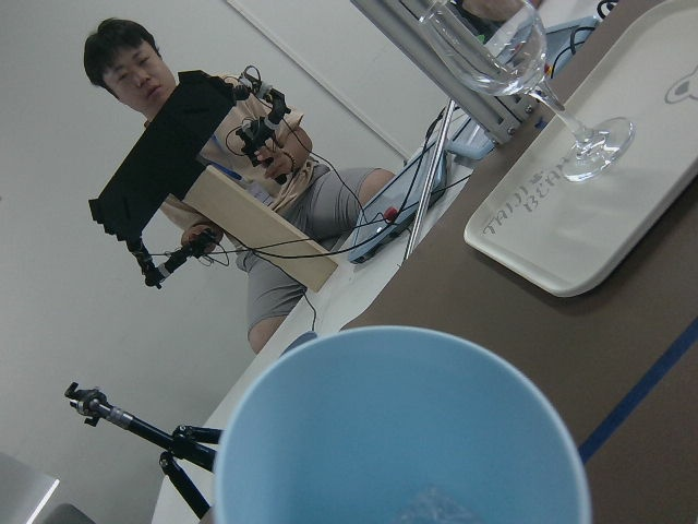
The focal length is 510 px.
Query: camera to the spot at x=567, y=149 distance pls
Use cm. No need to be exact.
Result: 50 cm.
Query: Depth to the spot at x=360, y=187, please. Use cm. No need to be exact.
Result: 139 cm.
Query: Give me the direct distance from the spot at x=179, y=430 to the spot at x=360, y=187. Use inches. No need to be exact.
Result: 32 in.
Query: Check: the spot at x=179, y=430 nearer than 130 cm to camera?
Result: Yes.
